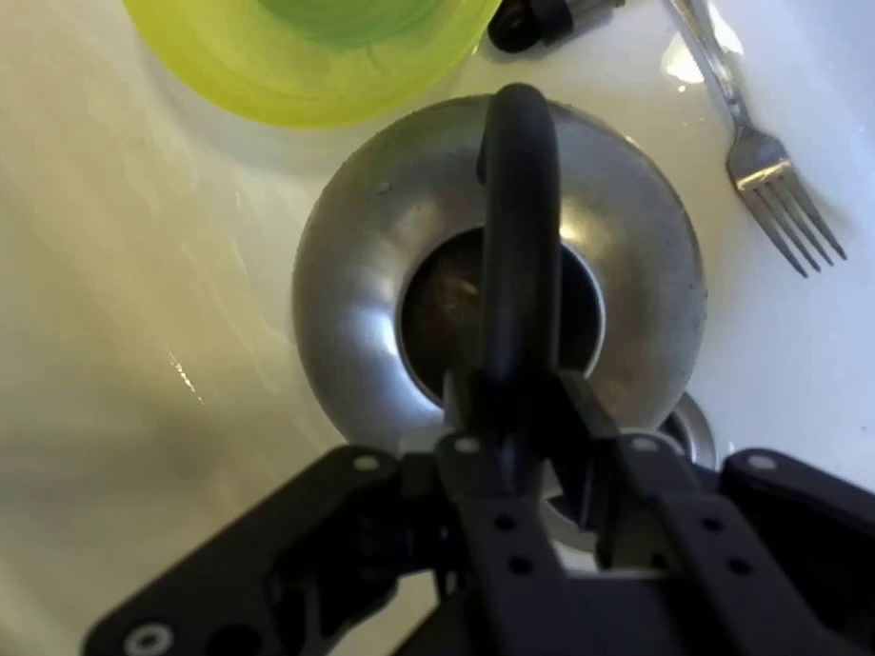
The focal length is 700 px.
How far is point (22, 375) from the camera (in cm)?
33.4
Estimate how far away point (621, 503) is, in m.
0.113
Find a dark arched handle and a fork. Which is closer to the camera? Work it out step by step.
Dark arched handle: pixel (517, 163), depth ≈ 15.9 cm
Fork: pixel (763, 172), depth ≈ 34.2 cm
Comparison: 15.9 < 34.2
Closer: dark arched handle
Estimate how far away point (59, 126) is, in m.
0.394
